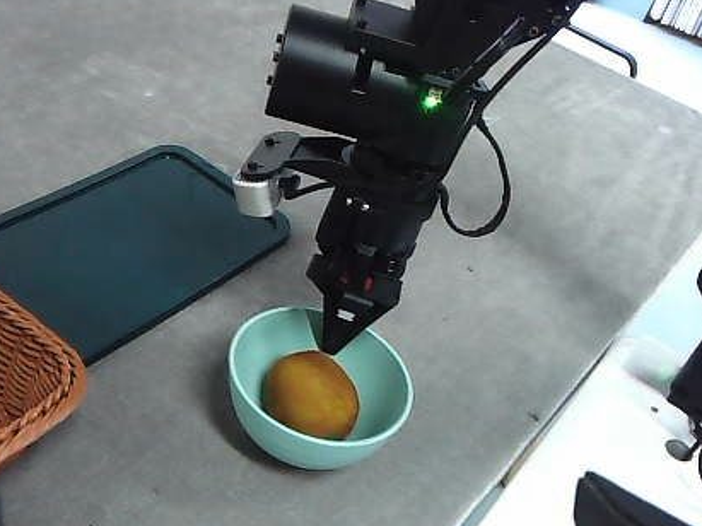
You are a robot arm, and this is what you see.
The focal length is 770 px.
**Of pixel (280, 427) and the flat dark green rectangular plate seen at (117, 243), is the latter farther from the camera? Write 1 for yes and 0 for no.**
1

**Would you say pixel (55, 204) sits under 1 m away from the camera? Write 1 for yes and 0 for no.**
1

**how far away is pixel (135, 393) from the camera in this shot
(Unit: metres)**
0.513 m

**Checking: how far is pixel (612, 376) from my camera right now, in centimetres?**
62.5 cm

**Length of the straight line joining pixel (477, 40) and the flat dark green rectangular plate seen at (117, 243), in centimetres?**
34.7 cm

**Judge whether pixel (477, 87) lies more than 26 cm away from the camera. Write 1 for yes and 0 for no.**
1

